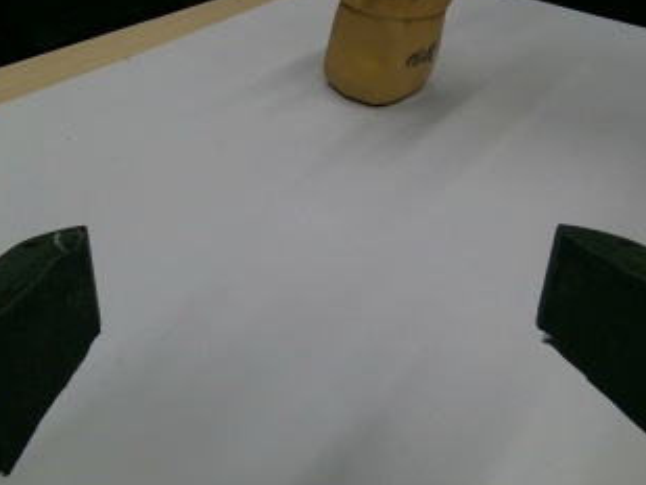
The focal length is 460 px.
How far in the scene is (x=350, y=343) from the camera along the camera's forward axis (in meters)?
0.192

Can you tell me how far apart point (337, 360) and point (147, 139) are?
18.9cm

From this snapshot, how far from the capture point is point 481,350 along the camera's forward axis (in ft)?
0.644

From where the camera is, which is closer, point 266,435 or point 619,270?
point 619,270

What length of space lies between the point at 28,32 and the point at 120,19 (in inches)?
7.42

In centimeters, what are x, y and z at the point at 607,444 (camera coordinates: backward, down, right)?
(-17.4, 7.4, 10.3)

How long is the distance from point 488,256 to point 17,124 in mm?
297

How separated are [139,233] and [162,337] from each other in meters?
0.064

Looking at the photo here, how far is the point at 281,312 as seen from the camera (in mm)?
199

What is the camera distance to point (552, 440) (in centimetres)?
17.3

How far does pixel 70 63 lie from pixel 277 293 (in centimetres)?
32.1

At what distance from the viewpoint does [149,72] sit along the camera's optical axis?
339mm

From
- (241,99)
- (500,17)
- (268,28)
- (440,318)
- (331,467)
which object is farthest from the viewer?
(500,17)

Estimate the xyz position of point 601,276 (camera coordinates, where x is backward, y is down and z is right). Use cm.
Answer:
(-8.2, 0.6, 4.8)

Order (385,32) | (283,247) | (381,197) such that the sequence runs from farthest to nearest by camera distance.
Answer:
(385,32), (381,197), (283,247)

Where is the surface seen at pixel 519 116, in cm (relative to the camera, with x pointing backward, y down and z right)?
(-33.3, -9.0, 13.9)

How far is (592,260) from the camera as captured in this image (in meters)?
0.084

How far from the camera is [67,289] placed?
0.076 m

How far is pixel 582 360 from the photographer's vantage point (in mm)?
88

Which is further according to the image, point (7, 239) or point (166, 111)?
point (166, 111)

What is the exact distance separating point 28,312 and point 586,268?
0.095 meters

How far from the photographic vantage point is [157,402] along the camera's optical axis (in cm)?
16.6

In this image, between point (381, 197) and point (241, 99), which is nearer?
point (381, 197)
